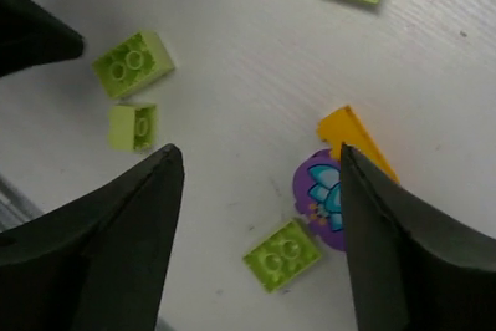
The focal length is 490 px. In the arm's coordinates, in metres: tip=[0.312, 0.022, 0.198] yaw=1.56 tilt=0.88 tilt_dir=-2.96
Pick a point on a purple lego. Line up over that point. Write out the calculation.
Purple lego: pixel (315, 182)
Spot straight below the gripper: (329, 121)
Error right in the image: about -0.009 m
Error up in the image: about -0.038 m
Image right, in the arm's axes = (cos(yaw), sin(yaw)) = (cos(1.56), sin(1.56)) = (0.011, 1.000)
Image up, in the arm's axes = (-sin(yaw), cos(yaw)) = (-1.000, 0.011)
Move = error right * image right + error up * image up = -0.009 * (0.011, 1.000) + (-0.038) * (-1.000, 0.011) = (0.038, -0.009) m
New position = tip + move = (0.312, 0.022) + (0.038, -0.009) = (0.350, 0.013) m
Length of the move = sqrt(0.038^2 + (-0.009)^2) = 0.039 m
Lined up before the move (within 0.02 m)? 0.039 >= 0.02, so no
